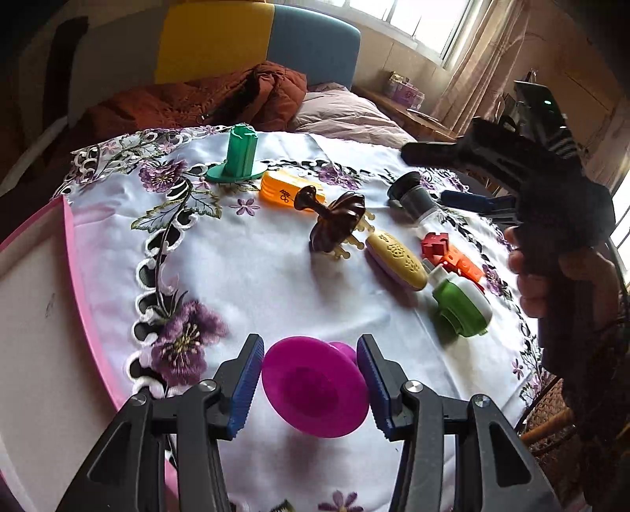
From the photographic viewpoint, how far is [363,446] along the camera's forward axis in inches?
5.05

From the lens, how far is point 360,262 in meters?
0.230

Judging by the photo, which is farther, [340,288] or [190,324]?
[340,288]

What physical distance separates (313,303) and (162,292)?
118 mm

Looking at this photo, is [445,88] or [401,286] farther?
[445,88]

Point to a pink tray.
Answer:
(39, 308)

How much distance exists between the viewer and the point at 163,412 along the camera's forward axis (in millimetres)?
62

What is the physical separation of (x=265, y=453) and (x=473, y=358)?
210mm

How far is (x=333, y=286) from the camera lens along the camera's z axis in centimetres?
20.4

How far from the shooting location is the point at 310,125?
0.515 m

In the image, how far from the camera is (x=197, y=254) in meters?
0.182

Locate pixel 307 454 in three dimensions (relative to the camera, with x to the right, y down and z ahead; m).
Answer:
(-0.001, 0.109, 0.119)

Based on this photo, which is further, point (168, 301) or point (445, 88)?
point (445, 88)

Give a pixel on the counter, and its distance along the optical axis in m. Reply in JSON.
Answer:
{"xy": [256, 276], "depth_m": 0.187}

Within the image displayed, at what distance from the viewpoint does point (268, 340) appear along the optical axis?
0.520 feet

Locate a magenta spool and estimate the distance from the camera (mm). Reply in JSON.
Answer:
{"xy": [315, 388], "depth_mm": 99}

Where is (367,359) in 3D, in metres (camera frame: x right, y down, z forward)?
(0.024, 0.034, 0.093)

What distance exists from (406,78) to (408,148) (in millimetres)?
1485

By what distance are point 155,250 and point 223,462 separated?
172 millimetres

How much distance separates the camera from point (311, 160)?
324 millimetres
